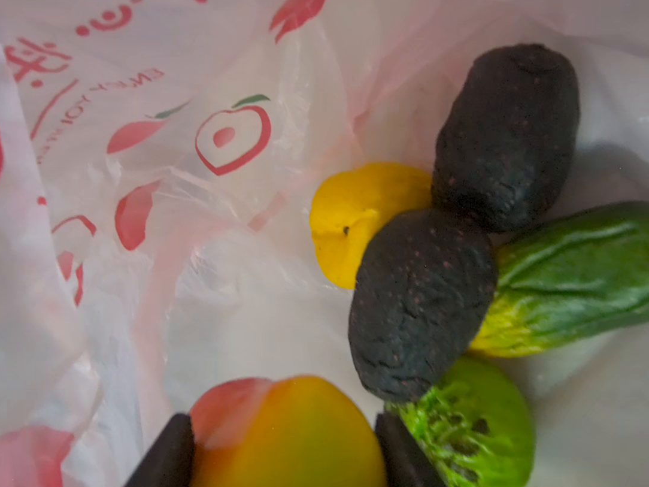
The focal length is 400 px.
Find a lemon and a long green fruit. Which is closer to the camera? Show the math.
Lemon: at (368, 194), depth ≈ 22.2 cm
Long green fruit: at (636, 262), depth ≈ 14.9 cm
Depths: 14.9 < 22.2
Closer: long green fruit
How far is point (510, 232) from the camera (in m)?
0.191
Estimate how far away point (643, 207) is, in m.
0.155
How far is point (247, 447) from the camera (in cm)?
7.4
